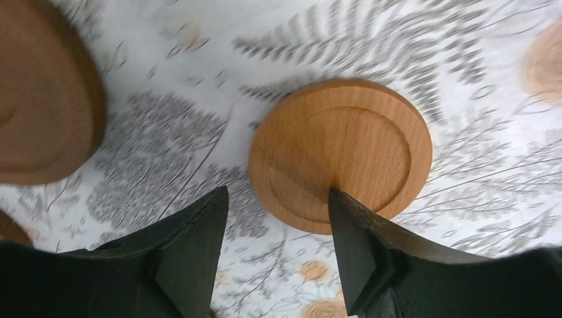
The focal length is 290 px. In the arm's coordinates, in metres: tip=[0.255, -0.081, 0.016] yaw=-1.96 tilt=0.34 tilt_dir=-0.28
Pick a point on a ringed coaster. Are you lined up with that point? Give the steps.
Ringed coaster: pixel (342, 139)
Where the gripper would land: (278, 195)
Offset right in the image ≈ 0.030 m
Offset up in the image ≈ 0.034 m
Image right, in the arm's axes = (cos(yaw), sin(yaw)) = (cos(-1.96), sin(-1.96)) = (-0.379, -0.925)
Image up, in the arm's axes = (-sin(yaw), cos(yaw)) = (0.925, -0.379)
Move = offset right × image right + offset up × image up = 0.030 × (-0.379, -0.925) + 0.034 × (0.925, -0.379) = (0.020, -0.041) m
Goal = tip + move = (0.255, -0.081) + (0.020, -0.041) = (0.275, -0.122) m
Length of the move = √(0.020² + (-0.041)²) = 0.046 m
Lined up (within 0.02 m)? 0.046 ≥ 0.02, so no
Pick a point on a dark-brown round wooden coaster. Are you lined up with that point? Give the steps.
Dark-brown round wooden coaster: pixel (52, 89)
Where the gripper would land: (278, 195)
Offset right in the image ≈ -0.095 m
Offset up in the image ≈ 0.058 m
Image right, in the arm's axes = (cos(yaw), sin(yaw)) = (cos(-1.96), sin(-1.96)) = (-0.379, -0.925)
Image up, in the arm's axes = (-sin(yaw), cos(yaw)) = (0.925, -0.379)
Move = offset right × image right + offset up × image up = -0.095 × (-0.379, -0.925) + 0.058 × (0.925, -0.379) = (0.090, 0.066) m
Goal = tip + move = (0.255, -0.081) + (0.090, 0.066) = (0.345, -0.015) m
Length of the move = √(0.090² + 0.066²) = 0.112 m
Lined up (within 0.02 m)? 0.112 ≥ 0.02, so no
